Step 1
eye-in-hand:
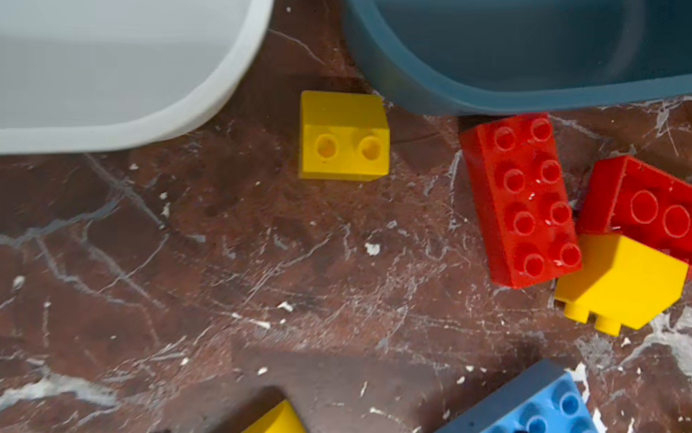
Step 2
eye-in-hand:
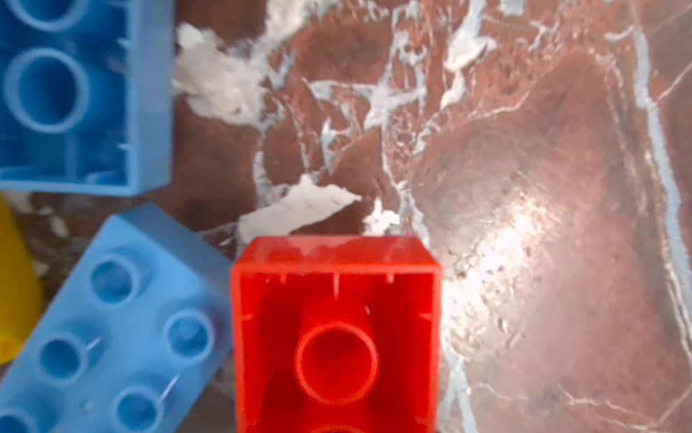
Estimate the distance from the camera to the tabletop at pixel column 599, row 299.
I'd say 11.3 cm.
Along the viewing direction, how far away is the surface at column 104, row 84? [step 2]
The depth is 8.2 cm.
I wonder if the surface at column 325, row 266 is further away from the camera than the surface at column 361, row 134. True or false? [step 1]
true
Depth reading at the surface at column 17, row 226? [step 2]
10.2 cm or so.
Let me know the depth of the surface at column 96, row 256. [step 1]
The depth is 18.2 cm.
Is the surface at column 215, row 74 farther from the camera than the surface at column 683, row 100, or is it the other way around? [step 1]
The surface at column 683, row 100, it's more distant.
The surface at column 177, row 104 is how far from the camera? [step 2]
I'd say 10.1 cm.
